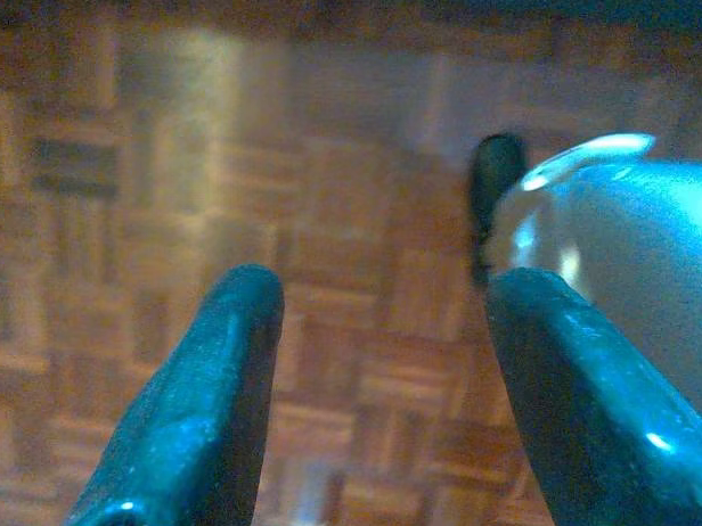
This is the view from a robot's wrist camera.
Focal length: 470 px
Q1. What's the depth of the point at x=596, y=519 in this frame in mm? Format: JSON
A1. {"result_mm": 62}

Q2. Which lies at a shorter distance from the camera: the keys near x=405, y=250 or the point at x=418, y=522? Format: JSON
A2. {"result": null}

Q3. Where in the image do you see the floor, and how far from the camera (in mm)? Format: JSON
A3. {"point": [158, 219], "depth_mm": 633}

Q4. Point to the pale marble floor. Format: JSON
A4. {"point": null}

